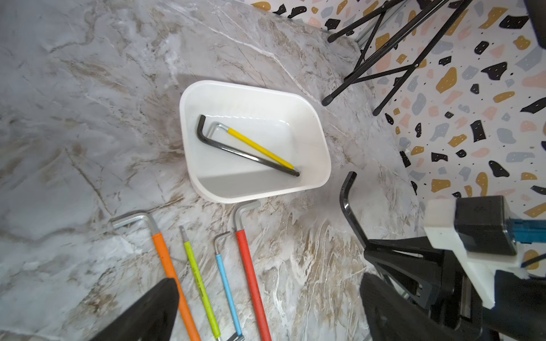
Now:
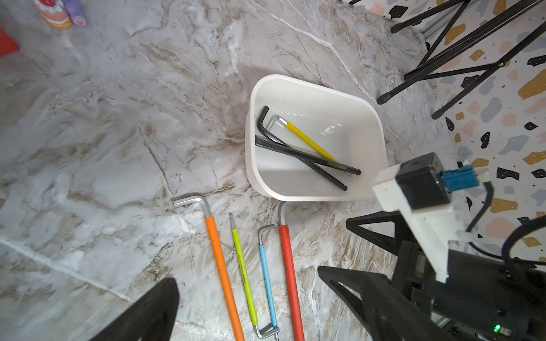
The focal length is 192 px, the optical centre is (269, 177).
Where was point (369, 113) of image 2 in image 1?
[311, 113]
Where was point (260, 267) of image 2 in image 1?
[219, 277]
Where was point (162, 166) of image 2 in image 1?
[97, 186]
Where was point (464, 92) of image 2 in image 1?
[394, 90]
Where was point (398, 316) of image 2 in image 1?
on the gripper
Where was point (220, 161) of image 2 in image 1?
[165, 174]
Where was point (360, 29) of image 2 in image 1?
[299, 40]
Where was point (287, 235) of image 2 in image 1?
[245, 240]
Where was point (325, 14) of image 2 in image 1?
[264, 27]
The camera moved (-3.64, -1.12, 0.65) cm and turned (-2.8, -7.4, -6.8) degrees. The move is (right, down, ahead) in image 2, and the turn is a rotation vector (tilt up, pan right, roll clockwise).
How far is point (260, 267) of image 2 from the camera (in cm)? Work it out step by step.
Match in image 1: (219, 277)
Lens distortion: small, but non-square pixels can throw off triangulation
Depth ≈ 27.5 cm
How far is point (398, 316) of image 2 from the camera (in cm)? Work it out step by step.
Match in image 1: it moves with the camera, so can't triangulate
Depth ≈ 6.8 cm
